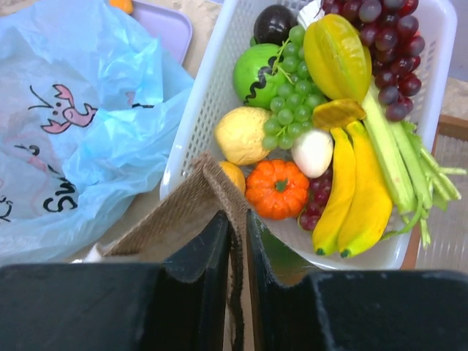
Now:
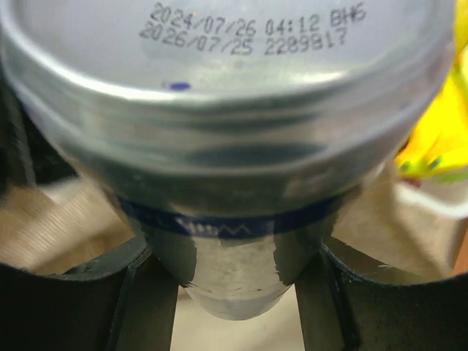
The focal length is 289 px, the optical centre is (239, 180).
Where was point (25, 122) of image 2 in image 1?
out of view
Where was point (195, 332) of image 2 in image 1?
out of view
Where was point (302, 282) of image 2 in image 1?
on the gripper
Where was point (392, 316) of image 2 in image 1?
on the gripper
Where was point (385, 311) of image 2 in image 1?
on the gripper
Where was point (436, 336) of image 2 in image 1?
on the gripper
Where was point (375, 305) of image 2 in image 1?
on the gripper
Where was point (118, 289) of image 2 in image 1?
on the gripper
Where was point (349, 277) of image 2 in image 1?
on the gripper
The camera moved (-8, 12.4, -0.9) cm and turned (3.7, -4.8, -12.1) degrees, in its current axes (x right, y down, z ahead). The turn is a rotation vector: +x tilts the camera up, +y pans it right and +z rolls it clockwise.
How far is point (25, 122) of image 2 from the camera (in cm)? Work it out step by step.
Same point in image 1: out of view, so can't triangulate
Estimated depth ≈ 15.1 cm
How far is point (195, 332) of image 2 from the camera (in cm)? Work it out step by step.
Same point in image 1: out of view, so can't triangulate
Estimated depth ≈ 36.6 cm
